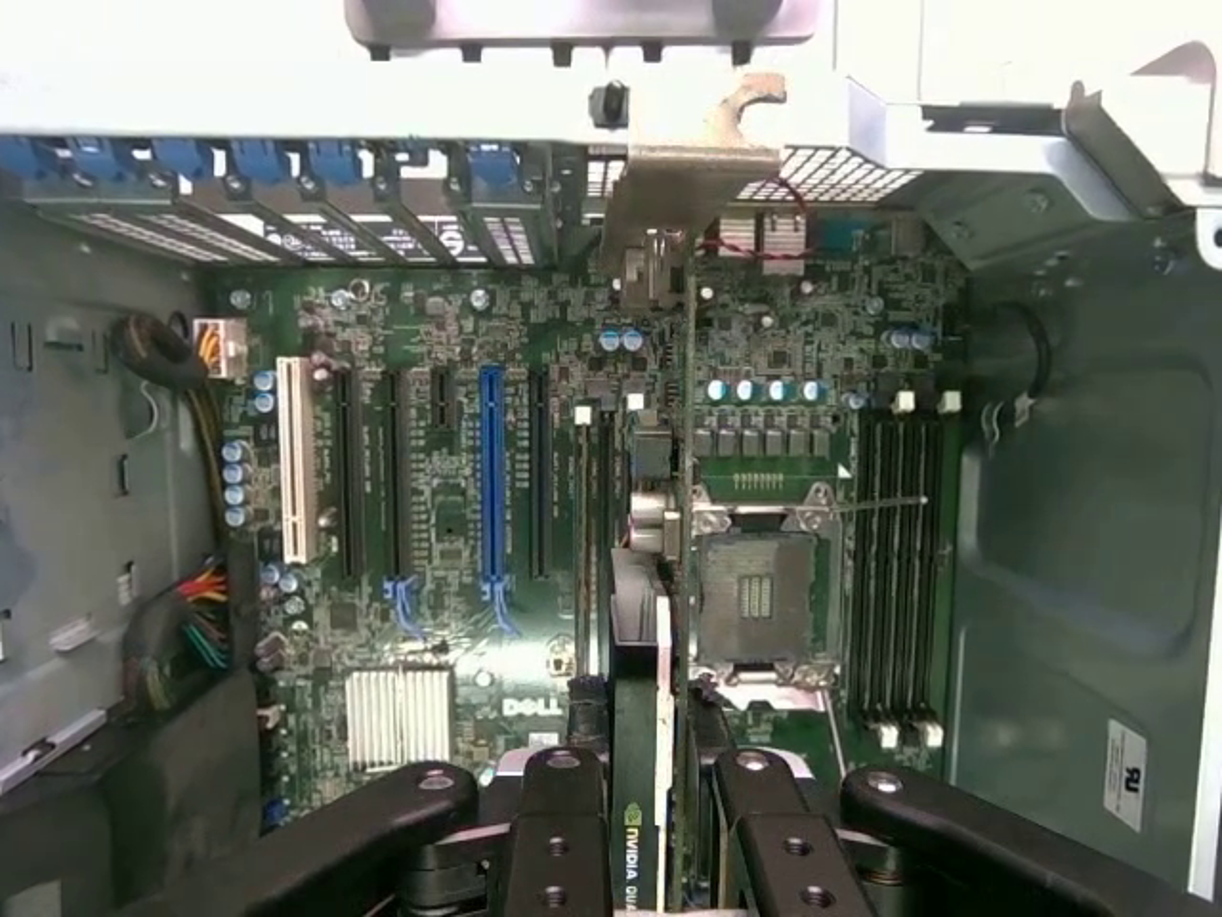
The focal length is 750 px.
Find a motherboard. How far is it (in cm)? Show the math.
Position in the image: (443, 434)
Edge pixels: (252, 545), (953, 497)
Size in the image = sqrt((953 - 252)^2 + (545 - 497)^2) = 703 px
Real size: about 30.8 cm
Depth = focal length * real size / size in the image = 750 * 30.8 / 703 = 32.9 cm
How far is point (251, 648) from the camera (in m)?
0.315
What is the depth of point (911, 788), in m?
0.098
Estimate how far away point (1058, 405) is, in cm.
26.5
